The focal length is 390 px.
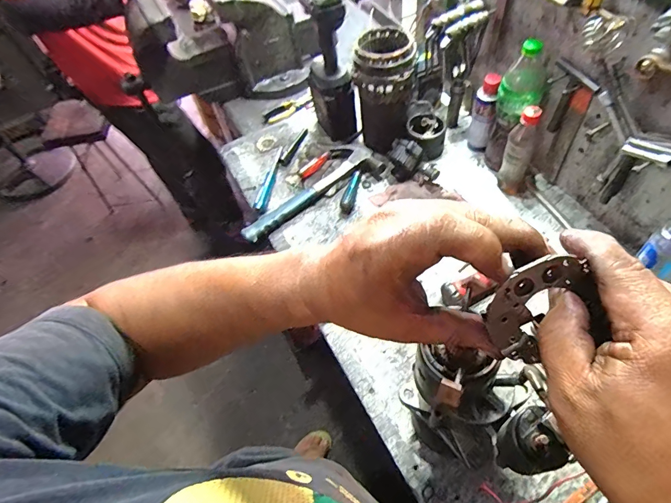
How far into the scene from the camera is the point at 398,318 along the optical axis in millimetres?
236

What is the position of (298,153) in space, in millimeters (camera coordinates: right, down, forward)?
(-84, -234, 947)

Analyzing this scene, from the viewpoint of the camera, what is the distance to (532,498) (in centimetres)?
51.3

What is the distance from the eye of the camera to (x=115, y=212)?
1992 millimetres

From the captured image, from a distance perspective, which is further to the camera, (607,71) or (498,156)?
(498,156)

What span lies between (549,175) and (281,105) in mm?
707

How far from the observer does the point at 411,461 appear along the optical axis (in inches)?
22.16

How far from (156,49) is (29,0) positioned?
0.996 ft

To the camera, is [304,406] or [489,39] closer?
[489,39]

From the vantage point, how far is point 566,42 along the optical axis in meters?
0.62

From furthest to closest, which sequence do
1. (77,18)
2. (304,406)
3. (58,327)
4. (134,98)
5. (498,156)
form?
1. (304,406)
2. (134,98)
3. (77,18)
4. (498,156)
5. (58,327)

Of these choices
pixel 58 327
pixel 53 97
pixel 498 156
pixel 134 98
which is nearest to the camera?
pixel 58 327

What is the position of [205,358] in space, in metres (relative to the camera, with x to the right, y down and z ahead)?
(-0.116, 0.097, 0.369)

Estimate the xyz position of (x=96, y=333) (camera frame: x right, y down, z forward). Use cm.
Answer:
(-18.4, 6.4, 32.4)

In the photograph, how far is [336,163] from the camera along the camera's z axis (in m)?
0.90

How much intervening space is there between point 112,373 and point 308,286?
166 mm

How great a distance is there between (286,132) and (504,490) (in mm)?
868

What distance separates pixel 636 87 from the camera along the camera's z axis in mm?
550

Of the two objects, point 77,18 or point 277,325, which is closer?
point 277,325

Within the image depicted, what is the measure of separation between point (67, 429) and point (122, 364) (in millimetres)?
53

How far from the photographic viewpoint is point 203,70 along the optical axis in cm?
104.7

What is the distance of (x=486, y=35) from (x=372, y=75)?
241 millimetres

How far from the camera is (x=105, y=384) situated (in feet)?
0.99
